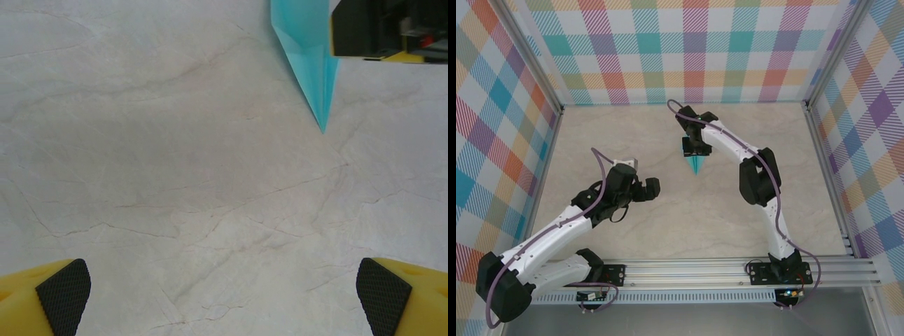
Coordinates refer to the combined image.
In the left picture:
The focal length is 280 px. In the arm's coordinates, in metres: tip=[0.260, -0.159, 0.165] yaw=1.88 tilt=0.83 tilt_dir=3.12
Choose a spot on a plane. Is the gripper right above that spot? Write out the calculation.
Plane: at (308, 63)
Going straight down, the gripper lands at: (161, 265)
Gap right in the picture ≈ 0.152 m
Gap up in the picture ≈ 0.219 m
Picture right, in the arm's axes = (cos(yaw), sin(yaw)) = (cos(1.88), sin(1.88)) = (-0.304, 0.953)
Picture up, in the arm's axes = (-sin(yaw), cos(yaw)) = (-0.953, -0.304)
Move = gap right × picture right + gap up × picture up = 0.152 × (-0.304, 0.953) + 0.219 × (-0.953, -0.304) = (-0.255, 0.078) m
New position = tip + move = (0.260, -0.159) + (-0.255, 0.078) = (0.005, -0.081) m
Length of the move = √((-0.255)² + 0.078²) = 0.267 m
Lined up (within 0.02 m)? 0.267 ≥ 0.02, so no
